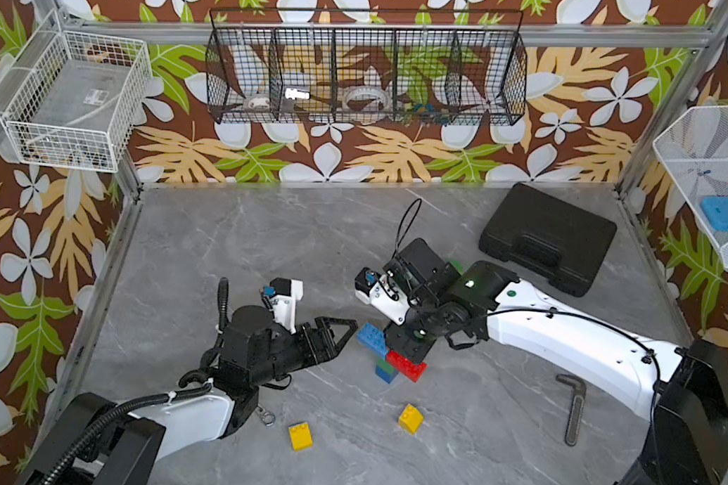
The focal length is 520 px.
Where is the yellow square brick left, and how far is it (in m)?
(301, 434), 0.846 m
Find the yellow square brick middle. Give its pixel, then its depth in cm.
(411, 418), 86.8 cm
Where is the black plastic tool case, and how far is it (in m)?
(532, 224), 1.104 m
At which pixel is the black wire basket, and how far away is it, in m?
(466, 68), 0.990 m
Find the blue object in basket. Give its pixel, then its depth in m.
(726, 214), 0.825 m
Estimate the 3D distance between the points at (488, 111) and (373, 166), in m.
0.29
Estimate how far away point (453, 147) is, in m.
1.20
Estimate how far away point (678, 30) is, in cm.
96.2
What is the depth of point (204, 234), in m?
1.14
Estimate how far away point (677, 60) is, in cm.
101.6
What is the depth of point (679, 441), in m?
0.44
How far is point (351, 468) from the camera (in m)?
0.83
